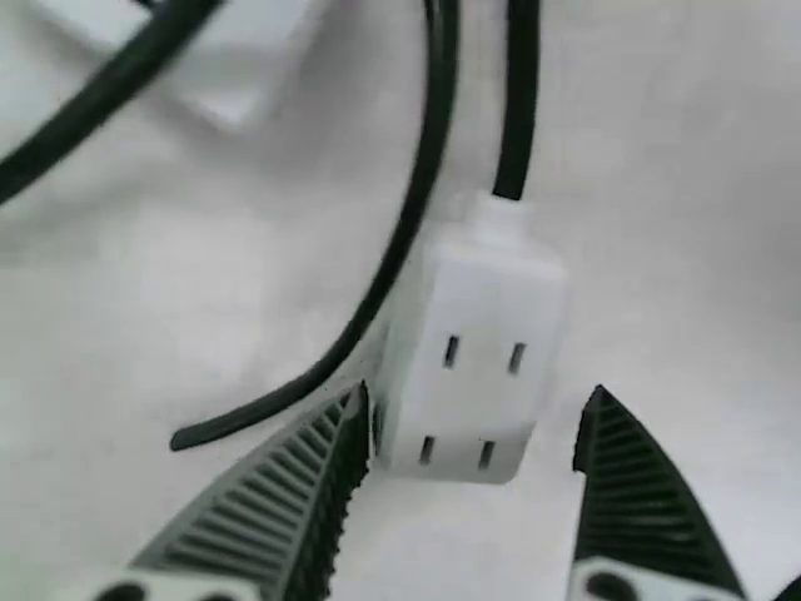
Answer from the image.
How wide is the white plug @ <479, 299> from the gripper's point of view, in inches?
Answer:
1.3
